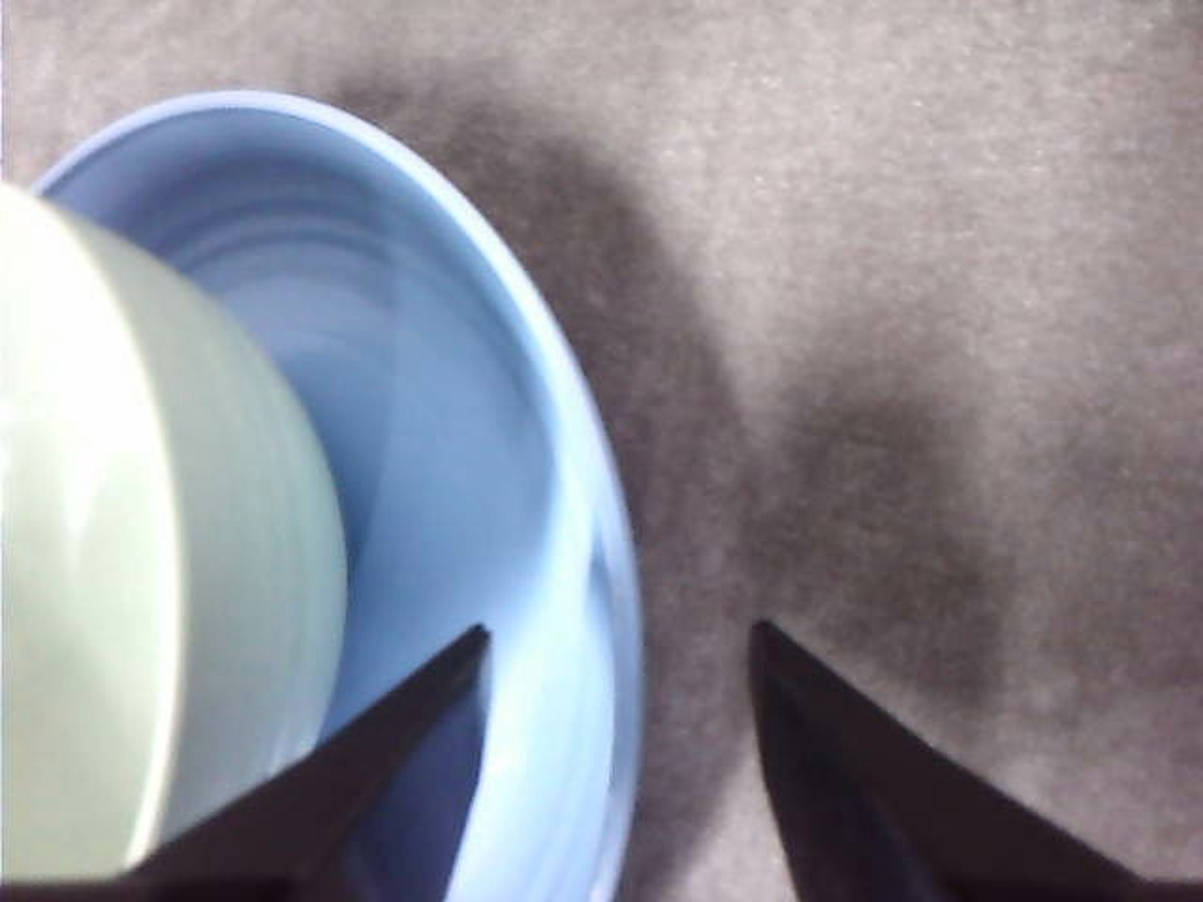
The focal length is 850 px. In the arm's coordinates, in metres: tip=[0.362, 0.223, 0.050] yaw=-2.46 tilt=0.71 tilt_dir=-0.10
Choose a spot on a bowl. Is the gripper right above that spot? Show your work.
Bowl: at (177, 555)
Going straight down, the gripper lands at: (623, 651)
Offset right in the picture ≈ -0.036 m
Offset up in the picture ≈ 0.014 m
Picture right, in the arm's axes = (cos(yaw), sin(yaw)) = (cos(-2.46), sin(-2.46)) = (-0.777, -0.630)
Picture up, in the arm's axes = (-sin(yaw), cos(yaw)) = (0.630, -0.777)
Move = offset right × picture right + offset up × picture up = -0.036 × (-0.777, -0.630) + 0.014 × (0.630, -0.777) = (0.037, 0.012) m
New position = tip + move = (0.362, 0.223) + (0.037, 0.012) = (0.399, 0.235) m
Distance to move = √(0.037² + 0.012²) = 0.039 m
Lined up (within 0.02 m)? 0.039 ≥ 0.02, so no
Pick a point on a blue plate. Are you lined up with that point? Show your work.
Blue plate: at (427, 361)
Going straight down, the gripper lands at: (623, 651)
Offset right in the picture ≈ -0.051 m
Offset up in the picture ≈ 0.050 m
Picture right, in the arm's axes = (cos(yaw), sin(yaw)) = (cos(-2.46), sin(-2.46)) = (-0.777, -0.630)
Picture up, in the arm's axes = (-sin(yaw), cos(yaw)) = (0.630, -0.777)
Move = offset right × picture right + offset up × picture up = -0.051 × (-0.777, -0.630) + 0.050 × (0.630, -0.777) = (0.071, -0.007) m
New position = tip + move = (0.362, 0.223) + (0.071, -0.007) = (0.433, 0.216) m
Distance to move = √(0.071² + (-0.007)²) = 0.071 m
Lined up (within 0.02 m)? 0.071 ≥ 0.02, so no
